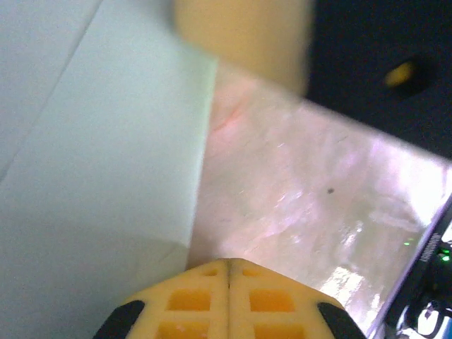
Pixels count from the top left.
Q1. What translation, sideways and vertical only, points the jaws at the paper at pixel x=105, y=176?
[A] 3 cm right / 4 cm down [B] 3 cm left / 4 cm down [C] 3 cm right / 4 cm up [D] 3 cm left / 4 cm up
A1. D

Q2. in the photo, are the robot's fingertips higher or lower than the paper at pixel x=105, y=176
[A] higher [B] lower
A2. B

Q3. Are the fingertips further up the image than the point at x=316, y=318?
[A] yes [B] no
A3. A

